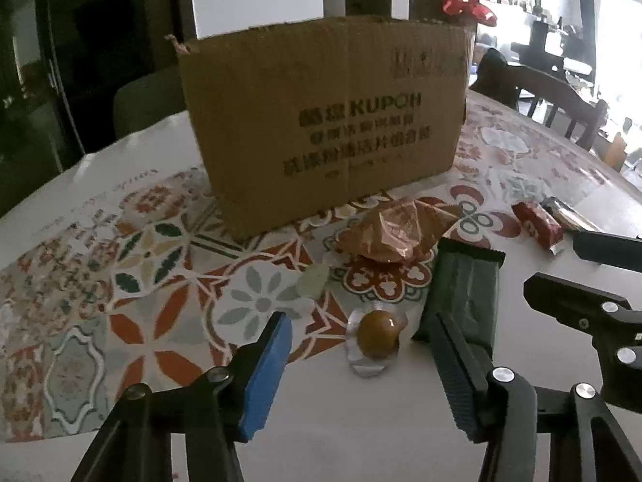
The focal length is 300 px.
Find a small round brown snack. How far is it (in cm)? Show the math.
Pixel: (378, 328)
Edges: (373, 358), (384, 310)
Size in the image = sqrt((384 - 373)^2 + (358 - 310)^2) = 49 px
Real size ≈ 2.8 cm
Distance from the camera = focal length * real size / size in the image = 300 * 2.8 / 49 = 17.1 cm
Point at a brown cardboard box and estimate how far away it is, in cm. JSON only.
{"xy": [311, 117], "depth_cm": 18.3}
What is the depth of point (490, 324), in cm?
16.2
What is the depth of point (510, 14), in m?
2.19
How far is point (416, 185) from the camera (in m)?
0.28
